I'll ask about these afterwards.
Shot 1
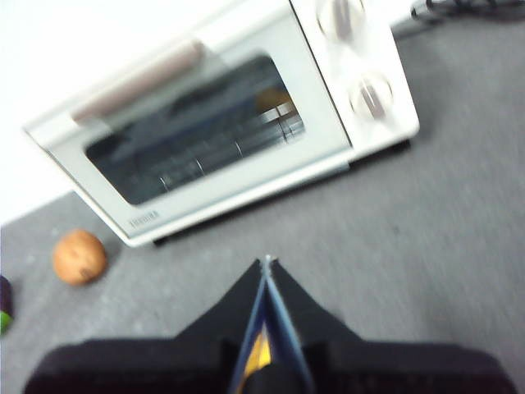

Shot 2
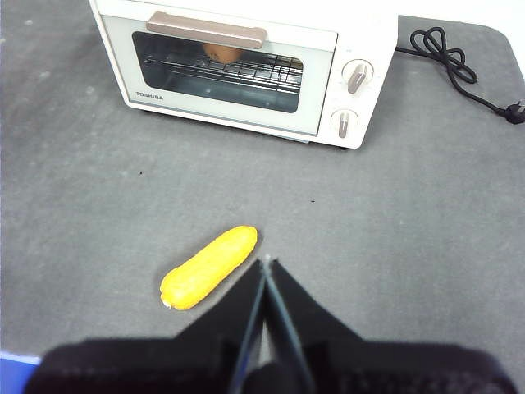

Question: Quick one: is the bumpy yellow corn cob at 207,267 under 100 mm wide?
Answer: yes

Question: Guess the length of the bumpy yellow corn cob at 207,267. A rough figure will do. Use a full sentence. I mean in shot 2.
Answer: The length of the bumpy yellow corn cob at 207,267 is about 132 mm.

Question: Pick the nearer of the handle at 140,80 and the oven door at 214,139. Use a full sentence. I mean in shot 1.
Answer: Between the handle at 140,80 and the oven door at 214,139, the one that comes first in depth is the handle.

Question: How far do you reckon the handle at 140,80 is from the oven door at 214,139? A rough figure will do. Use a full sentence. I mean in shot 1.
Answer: The distance from the handle at 140,80 to the oven door at 214,139 is 89 mm.

